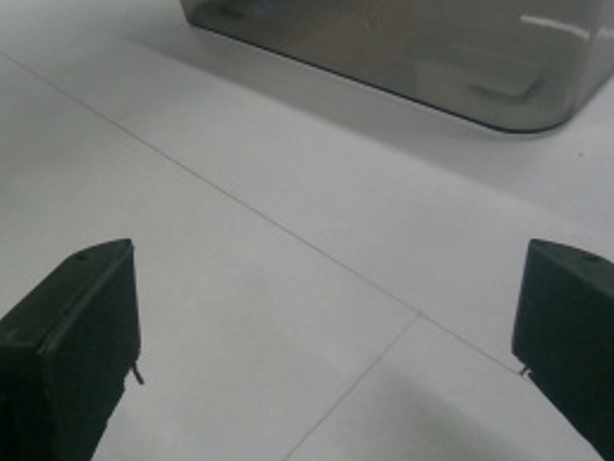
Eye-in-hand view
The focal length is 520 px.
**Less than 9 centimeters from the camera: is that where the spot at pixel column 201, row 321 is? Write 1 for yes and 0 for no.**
0

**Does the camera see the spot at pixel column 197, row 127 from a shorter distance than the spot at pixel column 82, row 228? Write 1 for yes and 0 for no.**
0

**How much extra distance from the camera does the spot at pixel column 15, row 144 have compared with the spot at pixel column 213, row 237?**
6.2 centimeters

